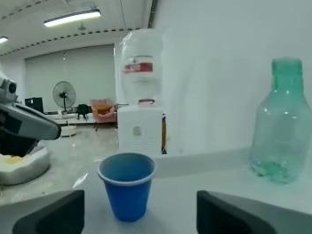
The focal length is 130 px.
Question: How wide is the small blue cup at pixel (127, 183), for grasping purposes, in centimetres?
Answer: 5.3 centimeters

Question: If I'm looking through this camera, how far away is the small blue cup at pixel (127, 183), in centimetres?
Answer: 13.5 centimeters

